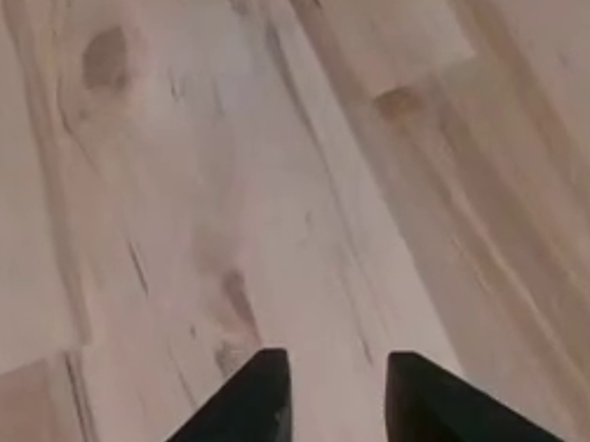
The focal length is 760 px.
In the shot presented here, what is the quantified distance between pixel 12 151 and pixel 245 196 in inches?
3.39

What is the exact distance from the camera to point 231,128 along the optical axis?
0.238 metres

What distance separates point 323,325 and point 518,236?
5.6cm

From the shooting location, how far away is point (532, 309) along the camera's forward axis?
18.8cm

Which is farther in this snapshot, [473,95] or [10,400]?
[473,95]

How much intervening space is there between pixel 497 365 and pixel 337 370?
39mm

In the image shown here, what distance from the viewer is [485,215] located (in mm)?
204

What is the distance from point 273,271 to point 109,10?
13.0 cm

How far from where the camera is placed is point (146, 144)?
9.50 inches

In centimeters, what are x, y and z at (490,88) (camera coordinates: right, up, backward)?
(5.7, 3.8, -22.5)

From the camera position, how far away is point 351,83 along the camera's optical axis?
23.7 cm

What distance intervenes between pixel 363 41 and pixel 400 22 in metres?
0.013

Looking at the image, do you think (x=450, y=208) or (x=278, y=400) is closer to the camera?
(x=278, y=400)

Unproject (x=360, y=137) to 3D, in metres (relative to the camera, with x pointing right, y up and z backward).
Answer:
(0.019, 0.024, -0.226)

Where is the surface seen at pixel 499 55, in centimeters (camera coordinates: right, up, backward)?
(6.1, 4.9, -23.1)

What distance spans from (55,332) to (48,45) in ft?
0.380

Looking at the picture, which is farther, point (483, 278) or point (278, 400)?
point (483, 278)

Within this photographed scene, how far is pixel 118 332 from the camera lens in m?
0.208

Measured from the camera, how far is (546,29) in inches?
9.14

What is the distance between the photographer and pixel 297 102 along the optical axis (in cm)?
23.8

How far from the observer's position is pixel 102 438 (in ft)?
0.634

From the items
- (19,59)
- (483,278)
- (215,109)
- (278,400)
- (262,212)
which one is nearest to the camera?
(278,400)

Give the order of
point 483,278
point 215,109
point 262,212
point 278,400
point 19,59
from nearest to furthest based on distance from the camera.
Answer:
point 278,400
point 483,278
point 262,212
point 215,109
point 19,59
